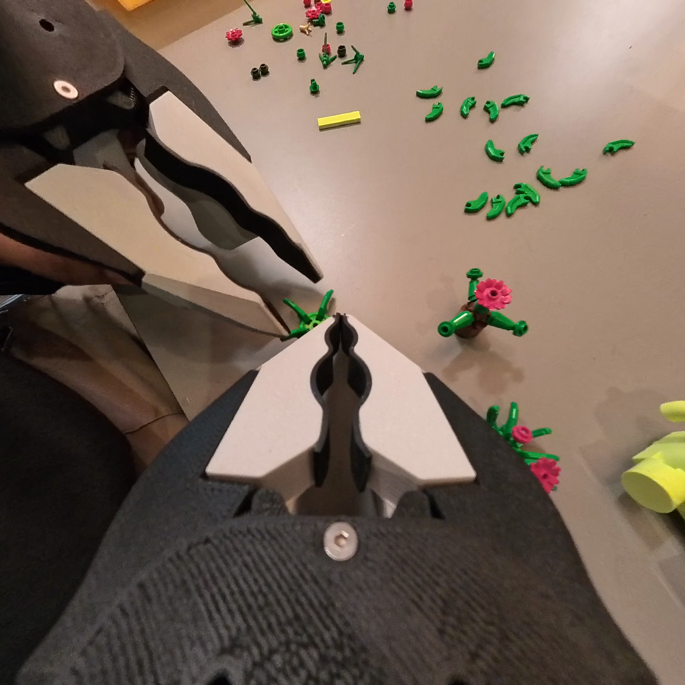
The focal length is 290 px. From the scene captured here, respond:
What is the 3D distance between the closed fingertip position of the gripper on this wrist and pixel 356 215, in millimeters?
80

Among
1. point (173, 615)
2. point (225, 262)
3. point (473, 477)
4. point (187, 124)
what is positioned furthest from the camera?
point (225, 262)

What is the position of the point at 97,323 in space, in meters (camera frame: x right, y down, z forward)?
(-0.191, -0.015, 0.224)

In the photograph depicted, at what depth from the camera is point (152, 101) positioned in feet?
0.391

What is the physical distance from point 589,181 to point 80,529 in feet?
1.114

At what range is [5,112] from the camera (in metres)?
0.089

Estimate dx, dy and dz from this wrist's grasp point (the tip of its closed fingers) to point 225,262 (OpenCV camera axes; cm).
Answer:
(-7.7, -3.8, 3.5)

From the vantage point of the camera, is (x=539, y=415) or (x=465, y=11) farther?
(x=465, y=11)

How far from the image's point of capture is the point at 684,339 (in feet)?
0.484

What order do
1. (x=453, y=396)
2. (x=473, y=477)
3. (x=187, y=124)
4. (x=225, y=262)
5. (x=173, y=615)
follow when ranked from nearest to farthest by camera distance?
(x=173, y=615) → (x=473, y=477) → (x=453, y=396) → (x=187, y=124) → (x=225, y=262)

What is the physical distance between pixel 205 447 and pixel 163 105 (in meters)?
0.141

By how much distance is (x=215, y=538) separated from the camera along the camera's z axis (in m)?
0.050

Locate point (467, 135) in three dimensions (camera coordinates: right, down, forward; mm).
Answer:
(89, -148, 205)

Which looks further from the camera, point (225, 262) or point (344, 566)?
point (225, 262)

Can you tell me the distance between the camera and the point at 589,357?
149 mm

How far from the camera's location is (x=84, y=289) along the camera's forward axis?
23.3 cm

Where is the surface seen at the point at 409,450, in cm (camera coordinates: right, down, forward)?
(1.6, 2.6, 7.0)

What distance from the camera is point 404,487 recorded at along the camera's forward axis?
67mm

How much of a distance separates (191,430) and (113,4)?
48.7cm

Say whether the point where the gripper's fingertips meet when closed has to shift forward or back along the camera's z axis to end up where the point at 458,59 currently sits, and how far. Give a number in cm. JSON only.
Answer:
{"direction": "forward", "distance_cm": 7.9}

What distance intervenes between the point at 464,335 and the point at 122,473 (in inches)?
7.94

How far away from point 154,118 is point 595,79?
29.7cm

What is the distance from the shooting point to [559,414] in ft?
0.463

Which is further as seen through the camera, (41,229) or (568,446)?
(568,446)

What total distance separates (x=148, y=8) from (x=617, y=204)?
466 millimetres

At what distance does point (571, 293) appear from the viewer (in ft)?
0.528

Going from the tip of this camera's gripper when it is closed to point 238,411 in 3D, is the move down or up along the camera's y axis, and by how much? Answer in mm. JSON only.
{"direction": "down", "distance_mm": 34}
